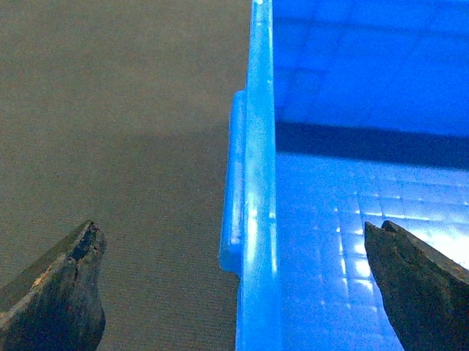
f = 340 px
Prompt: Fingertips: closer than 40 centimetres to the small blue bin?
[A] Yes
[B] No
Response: [A] Yes

